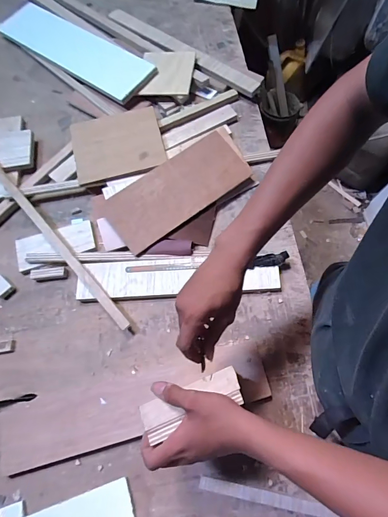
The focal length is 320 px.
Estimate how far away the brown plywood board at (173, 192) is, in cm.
68.6
